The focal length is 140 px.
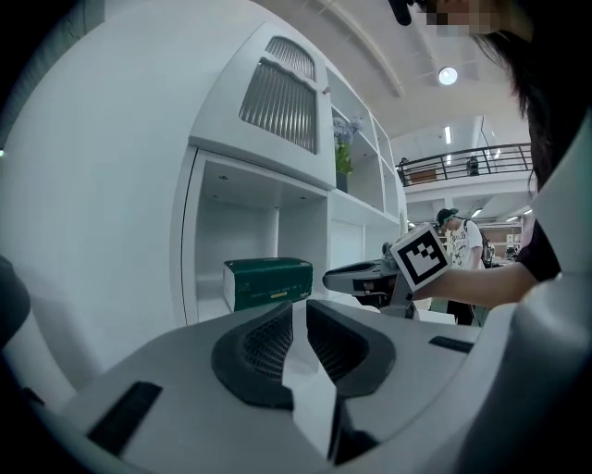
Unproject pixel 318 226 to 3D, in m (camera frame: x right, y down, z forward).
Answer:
(0.051, -0.023, 0.321)

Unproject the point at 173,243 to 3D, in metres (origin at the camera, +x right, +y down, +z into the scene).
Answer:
(-0.146, 0.008, 0.134)

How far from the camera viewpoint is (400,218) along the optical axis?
1326 millimetres

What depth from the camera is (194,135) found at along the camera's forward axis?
13.2 cm

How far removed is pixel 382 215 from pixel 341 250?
0.881 ft

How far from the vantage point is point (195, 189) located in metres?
0.149

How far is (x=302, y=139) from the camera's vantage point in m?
0.247

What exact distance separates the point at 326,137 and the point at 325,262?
0.293 meters

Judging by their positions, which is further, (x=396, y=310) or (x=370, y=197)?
(x=370, y=197)

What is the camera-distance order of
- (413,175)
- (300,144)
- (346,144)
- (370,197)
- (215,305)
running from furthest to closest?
(413,175), (370,197), (346,144), (300,144), (215,305)

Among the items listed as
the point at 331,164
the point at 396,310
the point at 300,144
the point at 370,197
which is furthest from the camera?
the point at 370,197

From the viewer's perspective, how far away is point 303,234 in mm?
357

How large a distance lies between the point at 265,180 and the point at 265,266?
0.482ft

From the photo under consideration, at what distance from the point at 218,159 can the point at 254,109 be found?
113mm

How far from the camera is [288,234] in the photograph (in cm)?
41.1

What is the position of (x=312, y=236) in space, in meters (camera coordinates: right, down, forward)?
(0.038, 0.001, 0.334)

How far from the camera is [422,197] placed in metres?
2.708

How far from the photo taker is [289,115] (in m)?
0.227

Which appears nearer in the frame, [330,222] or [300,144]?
[300,144]

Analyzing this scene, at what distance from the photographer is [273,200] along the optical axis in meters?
0.347

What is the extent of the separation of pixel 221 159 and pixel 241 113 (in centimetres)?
8.6

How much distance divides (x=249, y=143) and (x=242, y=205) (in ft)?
0.803

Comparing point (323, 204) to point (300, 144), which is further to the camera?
point (323, 204)
